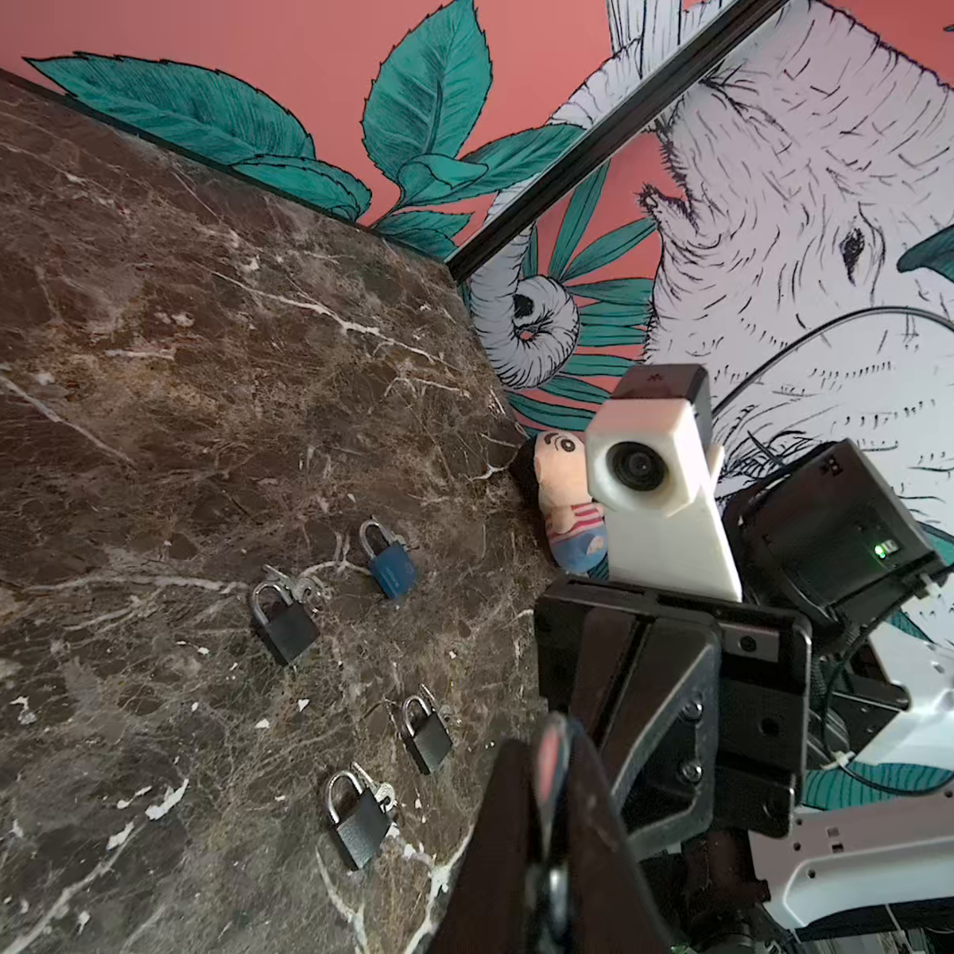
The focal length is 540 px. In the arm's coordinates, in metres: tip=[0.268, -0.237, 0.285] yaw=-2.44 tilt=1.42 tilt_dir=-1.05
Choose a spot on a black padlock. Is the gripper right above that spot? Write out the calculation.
Black padlock: at (428, 740)
Spot straight below the gripper: below the image
Error right in the image ≈ 0.186 m
Error up in the image ≈ 0.144 m
Image right, in the arm's axes = (cos(yaw), sin(yaw)) = (cos(-2.44), sin(-2.44)) = (-0.764, -0.645)
Image up, in the arm's axes = (-sin(yaw), cos(yaw)) = (0.645, -0.764)
Move = error right · image right + error up · image up = 0.186 · (-0.764, -0.645) + 0.144 · (0.645, -0.764) = (-0.049, -0.230) m
New position = tip + move = (0.268, -0.237) + (-0.049, -0.230) = (0.219, -0.467) m
Length of the move = √((-0.049)² + (-0.230)²) = 0.235 m
Lined up (within 0.02 m)? 0.235 ≥ 0.02, so no
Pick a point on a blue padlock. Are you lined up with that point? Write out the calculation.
Blue padlock: at (391, 564)
Spot straight below the gripper: below the image
Error right in the image ≈ 0.115 m
Error up in the image ≈ 0.252 m
Image right, in the arm's axes = (cos(yaw), sin(yaw)) = (cos(-2.44), sin(-2.44)) = (-0.764, -0.645)
Image up, in the arm's axes = (-sin(yaw), cos(yaw)) = (0.645, -0.764)
Move = error right · image right + error up · image up = 0.115 · (-0.764, -0.645) + 0.252 · (0.645, -0.764) = (0.075, -0.267) m
New position = tip + move = (0.268, -0.237) + (0.075, -0.267) = (0.343, -0.504) m
Length of the move = √(0.075² + (-0.267)²) = 0.277 m
Lined up (within 0.02 m)? 0.277 ≥ 0.02, so no
